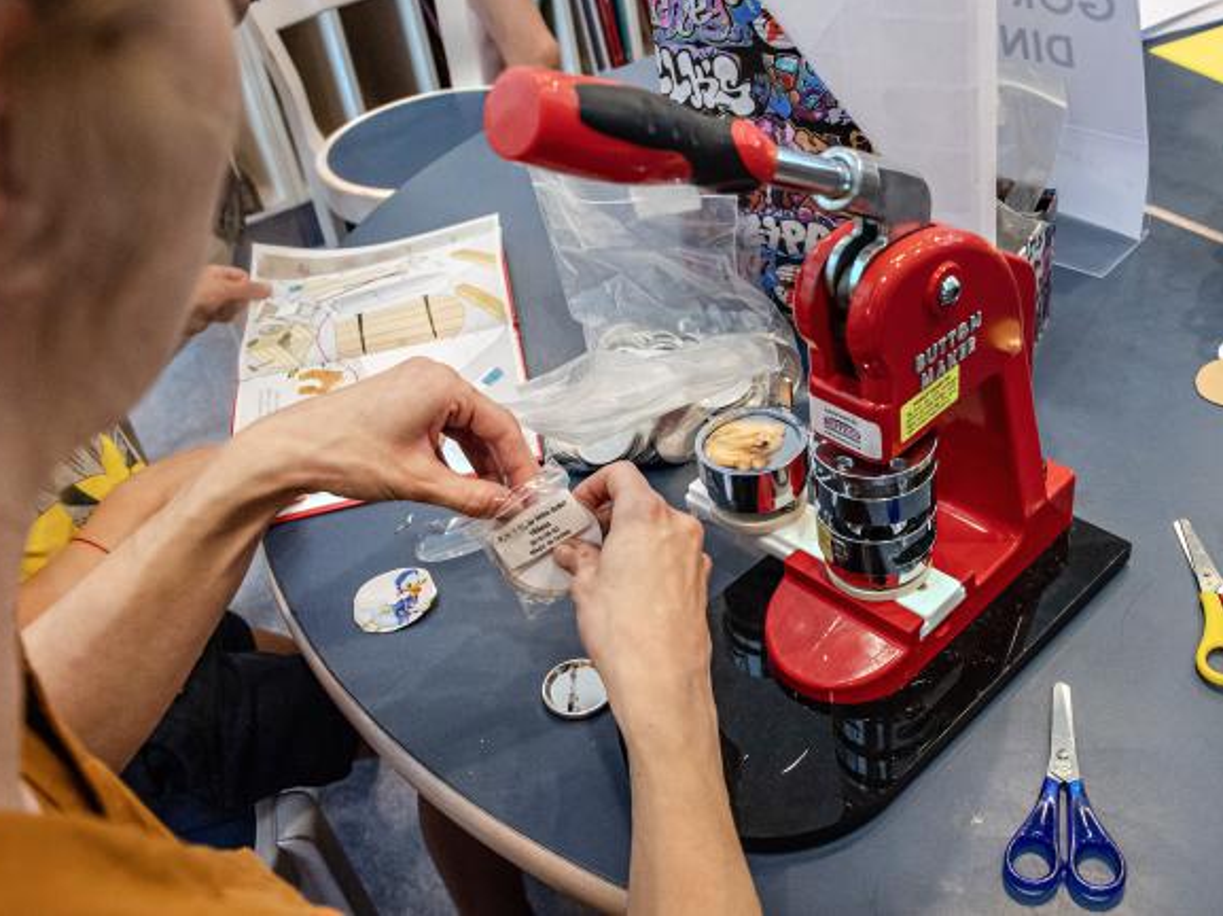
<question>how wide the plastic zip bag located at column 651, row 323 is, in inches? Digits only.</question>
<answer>8.6</answer>
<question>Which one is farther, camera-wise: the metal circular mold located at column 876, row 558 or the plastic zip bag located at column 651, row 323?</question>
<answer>plastic zip bag</answer>
